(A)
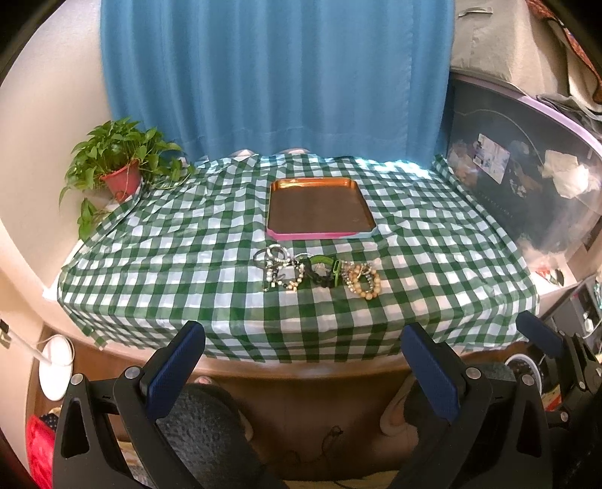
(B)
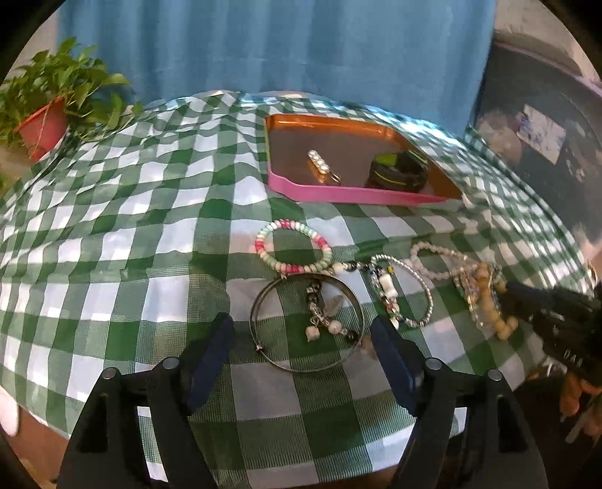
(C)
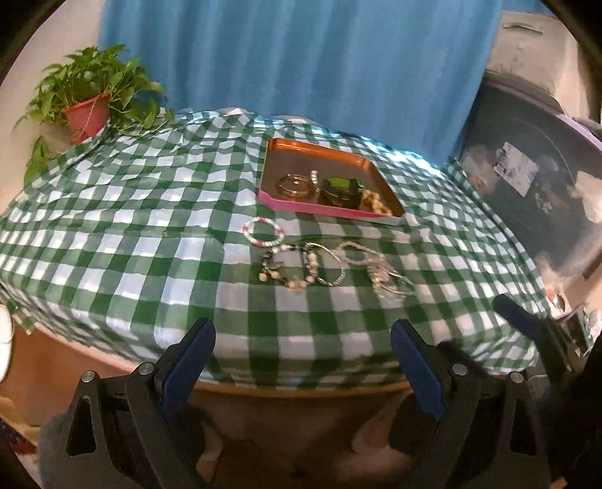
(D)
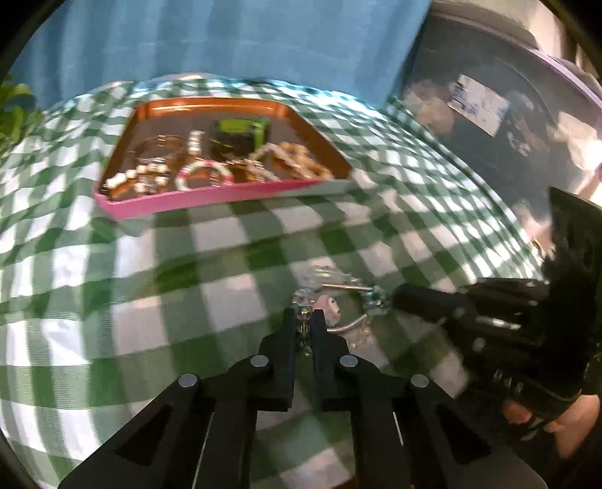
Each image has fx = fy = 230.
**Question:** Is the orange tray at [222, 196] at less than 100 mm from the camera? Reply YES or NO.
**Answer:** NO

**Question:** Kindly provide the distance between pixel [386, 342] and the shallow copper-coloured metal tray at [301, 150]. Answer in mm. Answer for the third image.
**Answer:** 452

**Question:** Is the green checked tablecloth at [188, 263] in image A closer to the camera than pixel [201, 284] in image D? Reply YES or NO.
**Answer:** NO

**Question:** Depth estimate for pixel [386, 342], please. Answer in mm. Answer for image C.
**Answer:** 222

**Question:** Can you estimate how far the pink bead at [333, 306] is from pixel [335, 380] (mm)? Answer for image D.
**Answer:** 71

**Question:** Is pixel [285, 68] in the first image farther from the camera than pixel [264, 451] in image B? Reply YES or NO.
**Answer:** YES

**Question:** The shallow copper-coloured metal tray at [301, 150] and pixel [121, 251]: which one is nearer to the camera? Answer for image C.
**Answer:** pixel [121, 251]

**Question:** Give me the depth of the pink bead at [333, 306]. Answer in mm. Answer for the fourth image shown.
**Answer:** 143

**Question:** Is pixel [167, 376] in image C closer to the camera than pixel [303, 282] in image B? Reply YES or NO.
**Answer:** YES

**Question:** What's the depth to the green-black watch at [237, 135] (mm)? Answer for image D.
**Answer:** 201

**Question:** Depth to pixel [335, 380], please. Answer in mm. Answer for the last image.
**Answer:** 73

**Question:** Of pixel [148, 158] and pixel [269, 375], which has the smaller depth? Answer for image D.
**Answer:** pixel [269, 375]

